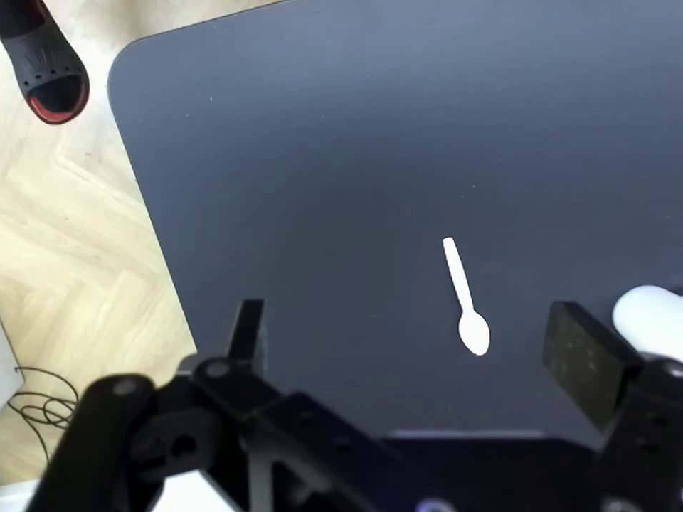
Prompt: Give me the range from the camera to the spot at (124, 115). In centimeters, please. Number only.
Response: 53.2

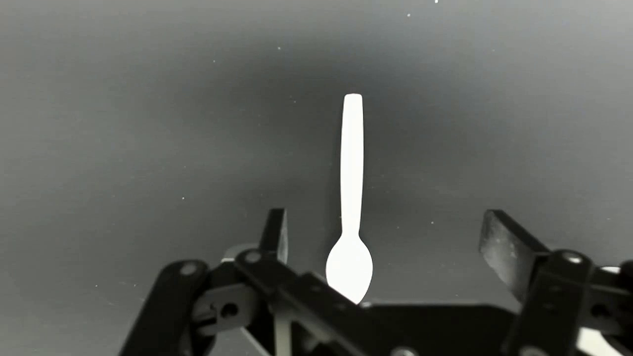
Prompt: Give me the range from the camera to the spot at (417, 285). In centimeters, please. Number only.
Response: 26.8

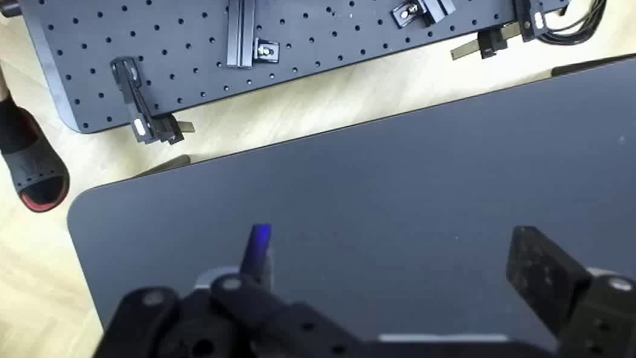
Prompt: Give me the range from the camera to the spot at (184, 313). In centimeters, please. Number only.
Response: 11.0

